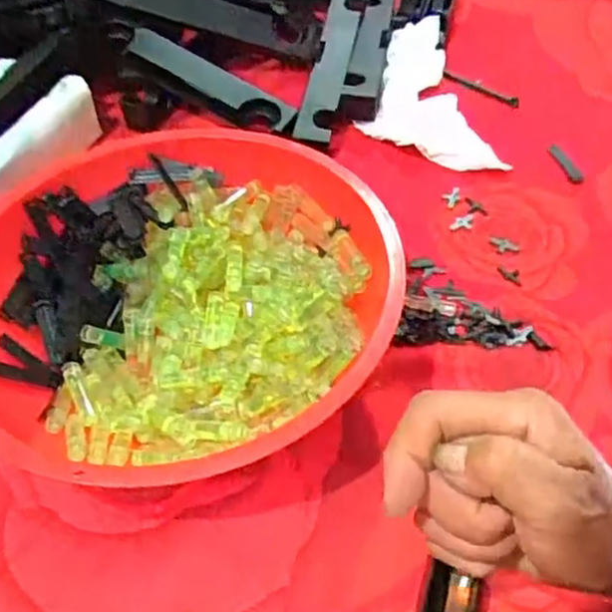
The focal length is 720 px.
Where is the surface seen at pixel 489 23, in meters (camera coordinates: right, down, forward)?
(0.177, -0.273, 0.684)

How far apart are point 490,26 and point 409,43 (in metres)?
0.11

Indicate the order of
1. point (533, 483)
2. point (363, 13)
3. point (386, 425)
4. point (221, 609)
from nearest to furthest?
point (533, 483) → point (221, 609) → point (386, 425) → point (363, 13)

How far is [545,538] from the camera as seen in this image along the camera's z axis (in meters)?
0.26

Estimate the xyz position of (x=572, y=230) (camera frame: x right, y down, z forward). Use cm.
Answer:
(18.5, -5.2, 49.8)

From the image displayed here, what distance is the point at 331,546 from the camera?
1.162 ft

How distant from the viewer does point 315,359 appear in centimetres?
39.1

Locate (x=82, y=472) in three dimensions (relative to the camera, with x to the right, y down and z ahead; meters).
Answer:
(-0.103, 0.077, 0.333)

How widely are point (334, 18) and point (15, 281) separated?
366 mm

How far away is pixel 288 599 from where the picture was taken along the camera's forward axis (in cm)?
33.4

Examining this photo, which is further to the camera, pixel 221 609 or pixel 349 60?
pixel 349 60

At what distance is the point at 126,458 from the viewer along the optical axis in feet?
1.19

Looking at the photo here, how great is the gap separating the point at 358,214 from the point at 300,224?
0.05 meters

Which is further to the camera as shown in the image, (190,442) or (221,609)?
(190,442)

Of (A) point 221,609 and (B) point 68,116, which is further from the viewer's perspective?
(B) point 68,116

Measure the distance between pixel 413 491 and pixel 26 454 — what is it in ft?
0.58

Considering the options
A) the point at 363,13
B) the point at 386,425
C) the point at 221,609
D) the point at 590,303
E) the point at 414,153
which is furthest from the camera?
the point at 363,13

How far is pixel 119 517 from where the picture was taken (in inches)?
14.52

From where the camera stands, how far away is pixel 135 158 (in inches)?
18.55

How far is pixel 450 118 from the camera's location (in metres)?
0.57

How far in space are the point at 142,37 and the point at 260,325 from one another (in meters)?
0.32

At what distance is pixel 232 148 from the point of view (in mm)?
469

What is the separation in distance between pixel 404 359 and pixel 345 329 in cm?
5.7
